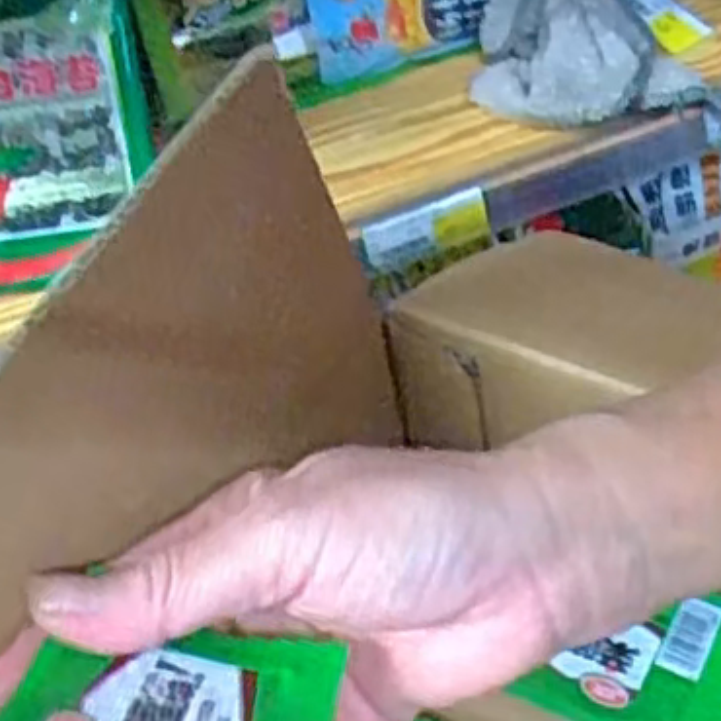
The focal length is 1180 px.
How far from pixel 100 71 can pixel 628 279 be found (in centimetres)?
36.5

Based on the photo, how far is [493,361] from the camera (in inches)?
15.37

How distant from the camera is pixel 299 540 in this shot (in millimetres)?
276

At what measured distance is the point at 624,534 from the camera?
11.29 inches

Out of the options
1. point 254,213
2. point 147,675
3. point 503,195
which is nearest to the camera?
point 147,675

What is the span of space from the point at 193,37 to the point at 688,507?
0.537m

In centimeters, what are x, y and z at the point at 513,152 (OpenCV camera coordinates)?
(9.5, -12.9, 71.7)

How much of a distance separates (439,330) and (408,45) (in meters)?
0.405

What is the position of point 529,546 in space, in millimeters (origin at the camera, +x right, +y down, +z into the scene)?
(40, 44, 282)

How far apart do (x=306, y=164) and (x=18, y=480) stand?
0.410ft

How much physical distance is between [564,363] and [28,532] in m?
0.174

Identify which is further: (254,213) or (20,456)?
(254,213)

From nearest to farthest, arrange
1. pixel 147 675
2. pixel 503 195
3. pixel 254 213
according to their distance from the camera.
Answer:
pixel 147 675 → pixel 254 213 → pixel 503 195

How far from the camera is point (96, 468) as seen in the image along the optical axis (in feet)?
0.981

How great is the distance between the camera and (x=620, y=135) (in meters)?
0.708

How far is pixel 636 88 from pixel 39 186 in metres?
0.353

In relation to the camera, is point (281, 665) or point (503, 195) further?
point (503, 195)

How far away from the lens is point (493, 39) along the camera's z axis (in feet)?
2.440

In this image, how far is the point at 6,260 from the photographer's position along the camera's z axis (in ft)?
2.314

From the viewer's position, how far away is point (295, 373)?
363 millimetres

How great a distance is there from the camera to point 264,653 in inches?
11.45

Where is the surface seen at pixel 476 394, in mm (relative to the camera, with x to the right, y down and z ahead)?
(40, 12, 402)

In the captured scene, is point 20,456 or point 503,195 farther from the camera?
point 503,195
